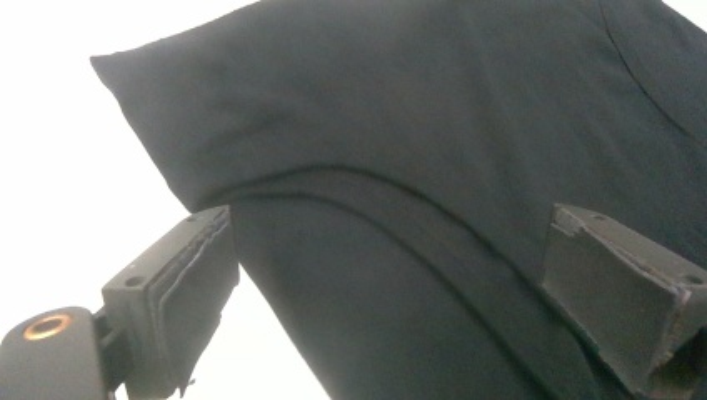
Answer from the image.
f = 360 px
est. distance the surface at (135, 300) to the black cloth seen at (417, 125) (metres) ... 0.160
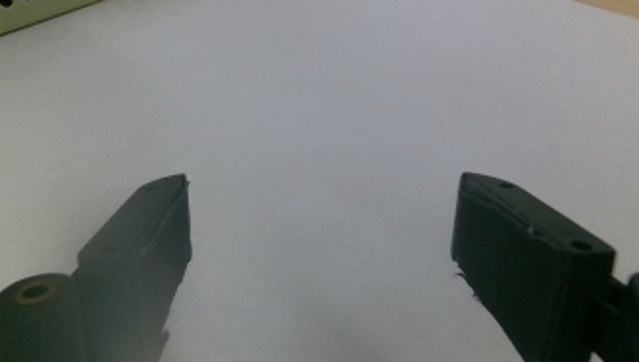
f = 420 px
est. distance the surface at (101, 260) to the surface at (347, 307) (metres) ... 0.112
